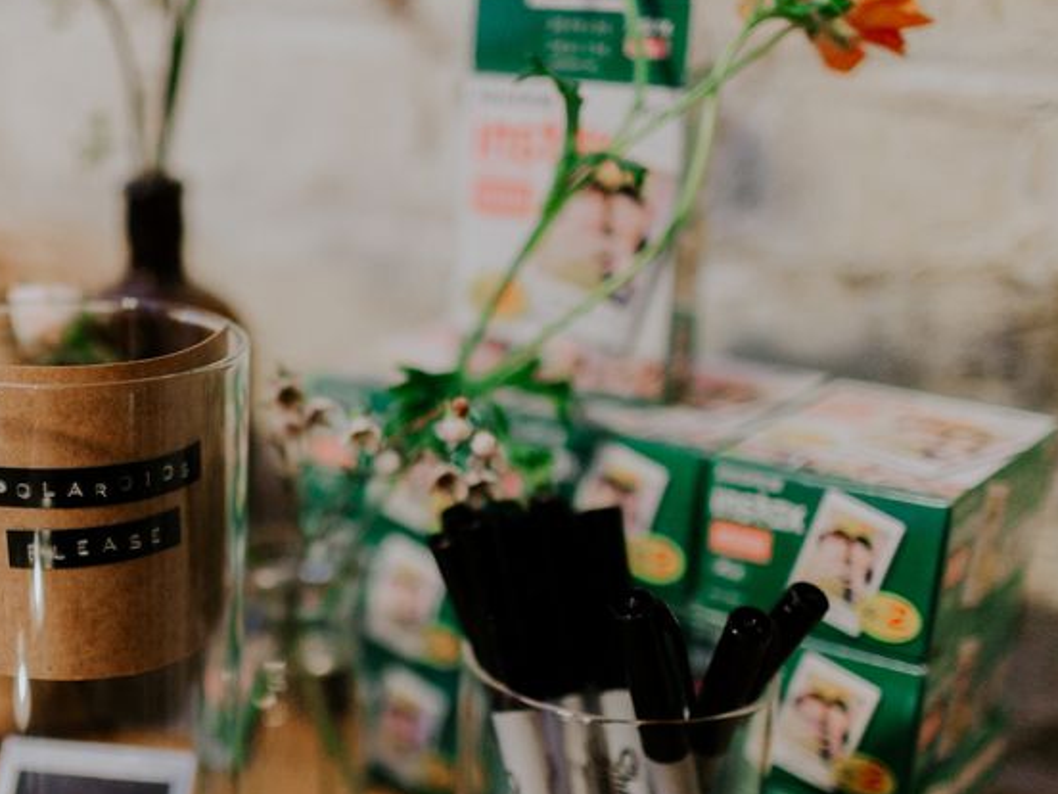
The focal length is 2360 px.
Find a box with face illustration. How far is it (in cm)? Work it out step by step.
Pixel: (878, 513)
Opposite edges: (706, 528), (1043, 497)
Size in pixels = √((1043 - 706)² + (528 - 497)²) = 338 px
Actual size ≈ 9.3 cm
Distance from the camera = focal length · actual size / size in pixels = 2360 · 9.3 / 338 = 64.9 cm
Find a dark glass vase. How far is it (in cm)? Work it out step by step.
Pixel: (181, 288)
Opposite edges: (135, 177), (292, 530)
Size in pixels = √((292 - 135)² + (530 - 177)²) = 386 px
Actual size ≈ 12.2 cm
Distance from the camera = focal length · actual size / size in pixels = 2360 · 12.2 / 386 = 74.6 cm
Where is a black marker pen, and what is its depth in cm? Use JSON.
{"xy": [526, 764], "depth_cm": 61.7}
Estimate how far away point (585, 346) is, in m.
0.704
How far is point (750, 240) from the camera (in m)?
0.788
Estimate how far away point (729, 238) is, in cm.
79.2
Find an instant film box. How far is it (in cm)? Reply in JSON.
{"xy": [526, 144], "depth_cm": 69.2}
